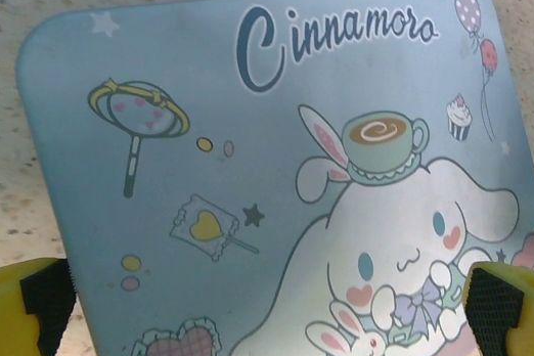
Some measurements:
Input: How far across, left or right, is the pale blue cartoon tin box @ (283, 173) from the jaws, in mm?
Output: right by 5
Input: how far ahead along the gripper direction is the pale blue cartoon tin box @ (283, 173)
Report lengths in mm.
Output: 21
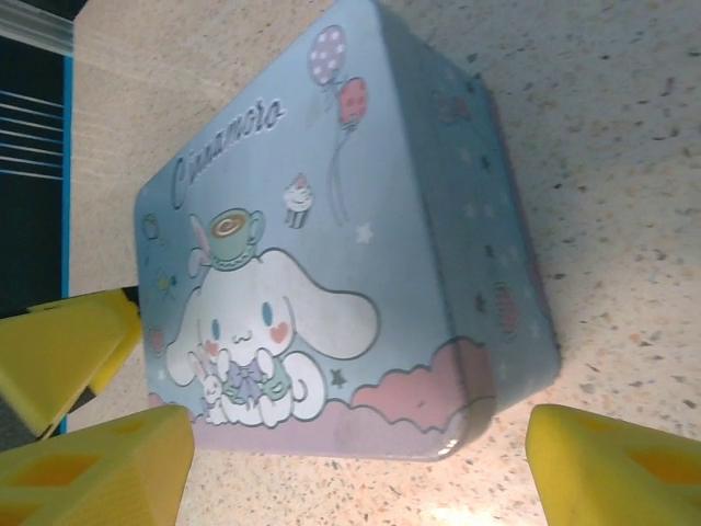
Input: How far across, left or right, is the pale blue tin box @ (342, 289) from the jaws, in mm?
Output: left by 4
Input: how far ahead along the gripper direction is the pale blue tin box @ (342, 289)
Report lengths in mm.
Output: 37
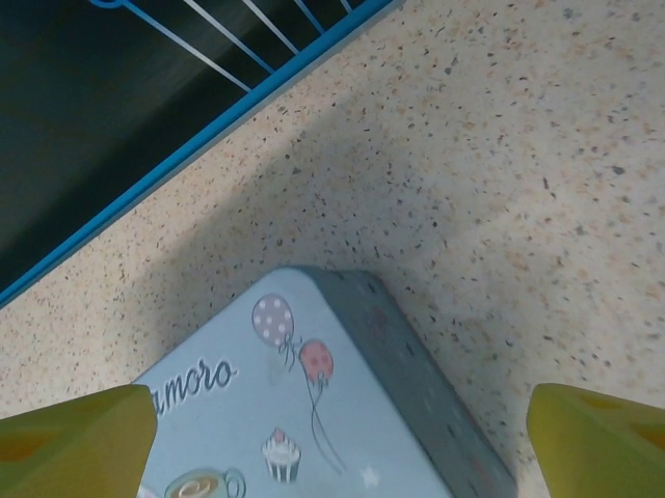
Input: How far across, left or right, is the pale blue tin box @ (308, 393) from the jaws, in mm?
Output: left by 10
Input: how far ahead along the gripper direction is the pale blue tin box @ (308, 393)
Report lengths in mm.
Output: 26
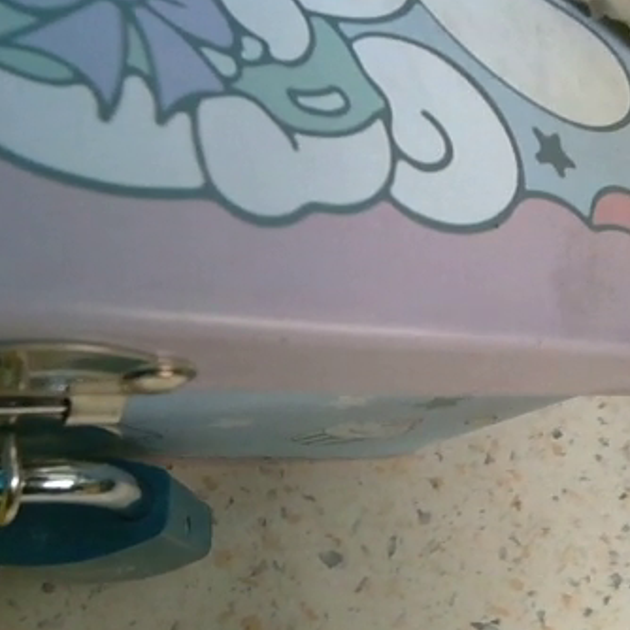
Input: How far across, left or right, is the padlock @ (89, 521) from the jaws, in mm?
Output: left by 31
